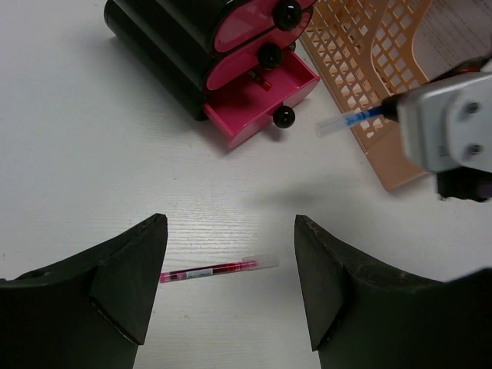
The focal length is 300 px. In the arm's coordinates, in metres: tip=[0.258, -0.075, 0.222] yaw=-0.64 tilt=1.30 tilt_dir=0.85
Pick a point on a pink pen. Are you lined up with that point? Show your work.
Pink pen: at (260, 261)
Going straight down, the gripper lands at: (188, 274)
Error right in the image ≈ 0.084 m
Error up in the image ≈ 0.018 m
Image right, in the arm's axes = (cos(yaw), sin(yaw)) = (cos(-0.64), sin(-0.64)) = (0.802, -0.597)
Image up, in the arm's axes = (-sin(yaw), cos(yaw)) = (0.597, 0.802)
Move = error right × image right + error up × image up = 0.084 × (0.802, -0.597) + 0.018 × (0.597, 0.802) = (0.078, -0.036) m
New position = tip + move = (0.258, -0.075) + (0.078, -0.036) = (0.336, -0.111) m
Length of the move = √(0.078² + (-0.036)²) = 0.086 m
Lined up (within 0.02 m)? 0.086 ≥ 0.02, so no
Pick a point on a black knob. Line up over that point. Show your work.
Black knob: at (284, 115)
Going straight down, the gripper lands at: (188, 274)
Error right in the image ≈ 0.108 m
Error up in the image ≈ 0.203 m
Image right, in the arm's axes = (cos(yaw), sin(yaw)) = (cos(-0.64), sin(-0.64)) = (0.802, -0.597)
Image up, in the arm's axes = (-sin(yaw), cos(yaw)) = (0.597, 0.802)
Move = error right × image right + error up × image up = 0.108 × (0.802, -0.597) + 0.203 × (0.597, 0.802) = (0.208, 0.098) m
New position = tip + move = (0.258, -0.075) + (0.208, 0.098) = (0.466, 0.023) m
Length of the move = √(0.208² + 0.098²) = 0.230 m
Lined up before the move (within 0.02 m)? 0.230 ≥ 0.02, so no
